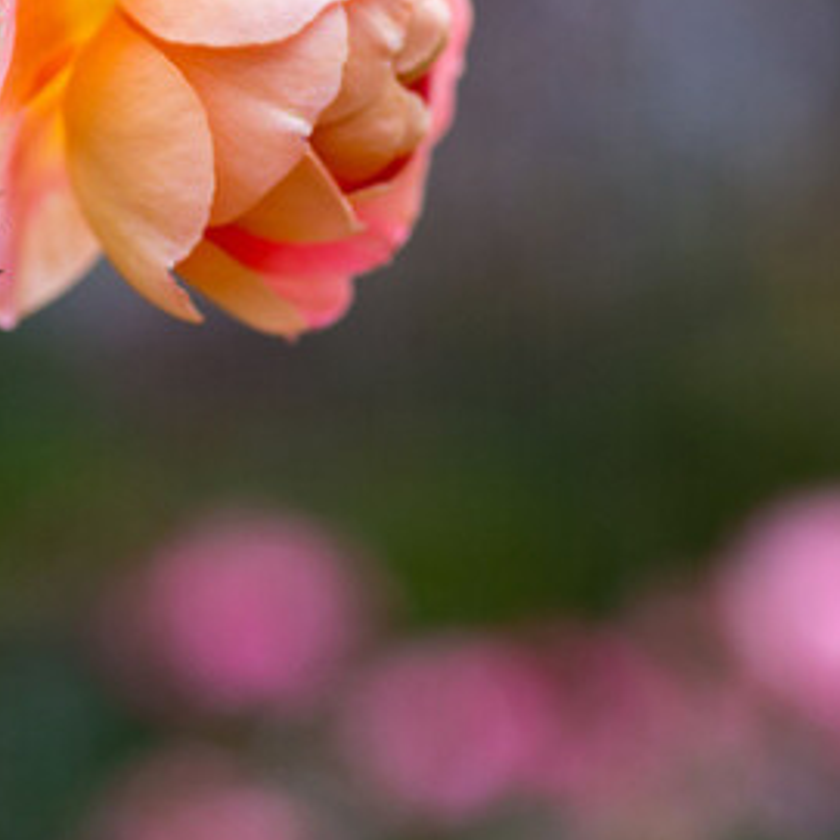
The point at (x=249, y=97) has a depth from the camera of 37.6 centimetres.
The outer rose petal at (x=141, y=159) appears at a camera distance of 37.4 centimetres.
Along the camera's viewing axis, the point at (x=125, y=60) is 38.3 centimetres out.
The estimated depth of the point at (x=358, y=72) from the camera is 38.1 centimetres.
The z-distance from the camera to the point at (x=296, y=54) is 37.6 centimetres.
The distance from the outer rose petal at (x=141, y=159) to the point at (x=296, y=54) is 2.3 centimetres.
